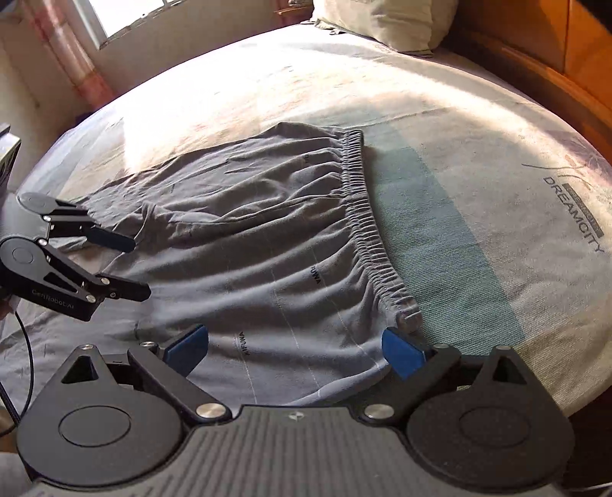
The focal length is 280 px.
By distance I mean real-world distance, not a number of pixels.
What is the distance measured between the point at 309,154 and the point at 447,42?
1.870ft

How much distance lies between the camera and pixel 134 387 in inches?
2.96

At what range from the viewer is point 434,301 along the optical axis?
18.3cm

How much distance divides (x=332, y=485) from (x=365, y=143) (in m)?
0.330

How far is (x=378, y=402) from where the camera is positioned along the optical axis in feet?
0.198

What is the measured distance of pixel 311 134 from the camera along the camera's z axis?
1.082 feet

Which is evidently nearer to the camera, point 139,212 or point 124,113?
point 139,212

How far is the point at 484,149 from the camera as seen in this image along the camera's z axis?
0.832ft

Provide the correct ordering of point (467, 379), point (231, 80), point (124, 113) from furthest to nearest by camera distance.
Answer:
point (124, 113) → point (231, 80) → point (467, 379)

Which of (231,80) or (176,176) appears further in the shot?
(231,80)

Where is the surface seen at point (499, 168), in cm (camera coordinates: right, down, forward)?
(21.4, -9.9, 23.2)

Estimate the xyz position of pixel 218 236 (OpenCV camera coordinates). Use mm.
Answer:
(-74, -25, 265)

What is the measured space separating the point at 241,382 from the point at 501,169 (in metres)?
0.315

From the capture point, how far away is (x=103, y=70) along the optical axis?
170.7 cm

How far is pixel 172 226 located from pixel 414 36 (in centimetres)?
63.6

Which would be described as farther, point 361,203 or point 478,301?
point 361,203

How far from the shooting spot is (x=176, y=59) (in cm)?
184.6

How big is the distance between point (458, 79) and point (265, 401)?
21.89 inches

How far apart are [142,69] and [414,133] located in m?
2.662

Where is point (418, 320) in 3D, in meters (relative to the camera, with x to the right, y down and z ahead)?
(0.080, 0.038, 0.173)

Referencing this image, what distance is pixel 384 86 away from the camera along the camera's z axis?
0.392 metres

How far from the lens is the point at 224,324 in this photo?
0.217 meters

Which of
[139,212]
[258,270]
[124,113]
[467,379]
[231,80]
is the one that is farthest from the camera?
[124,113]
